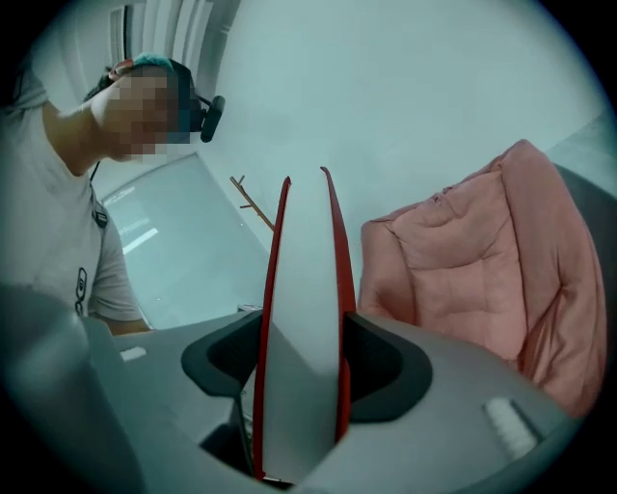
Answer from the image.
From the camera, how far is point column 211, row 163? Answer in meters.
1.252

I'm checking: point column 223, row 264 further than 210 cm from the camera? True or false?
False

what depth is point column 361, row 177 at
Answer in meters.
0.676

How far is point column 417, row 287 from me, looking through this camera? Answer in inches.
16.4

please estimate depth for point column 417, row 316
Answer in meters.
0.400

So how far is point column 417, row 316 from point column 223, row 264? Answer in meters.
1.287

